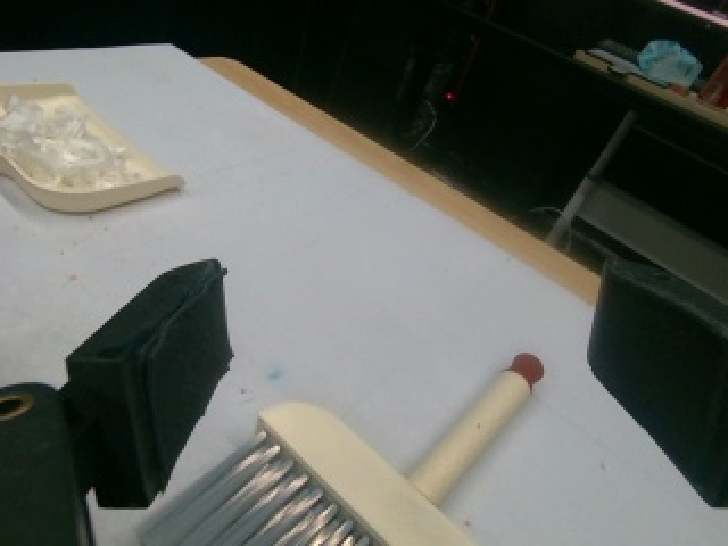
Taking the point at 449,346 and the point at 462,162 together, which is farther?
the point at 462,162

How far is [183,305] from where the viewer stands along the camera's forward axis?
8.0 centimetres

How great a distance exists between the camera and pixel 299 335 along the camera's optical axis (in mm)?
318

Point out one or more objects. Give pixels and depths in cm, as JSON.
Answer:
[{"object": "brush", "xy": [353, 472], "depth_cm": 23.0}]

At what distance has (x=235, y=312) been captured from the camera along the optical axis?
1.041 ft

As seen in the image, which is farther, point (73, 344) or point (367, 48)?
point (367, 48)

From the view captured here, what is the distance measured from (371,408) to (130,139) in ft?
1.076

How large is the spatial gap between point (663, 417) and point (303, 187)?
1.332ft

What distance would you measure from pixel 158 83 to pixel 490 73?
1630 millimetres

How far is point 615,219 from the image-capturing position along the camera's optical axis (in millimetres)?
1586

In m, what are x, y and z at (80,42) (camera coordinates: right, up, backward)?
(-0.675, 0.550, -1.177)

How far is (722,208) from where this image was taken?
1.428 metres

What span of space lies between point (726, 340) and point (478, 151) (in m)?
2.066

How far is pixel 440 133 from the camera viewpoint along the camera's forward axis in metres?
2.085

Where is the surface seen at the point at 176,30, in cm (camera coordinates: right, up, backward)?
(-51.6, 66.6, -135.8)

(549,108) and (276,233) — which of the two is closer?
(276,233)

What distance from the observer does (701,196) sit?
1.449m

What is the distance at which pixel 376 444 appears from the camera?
0.272 meters
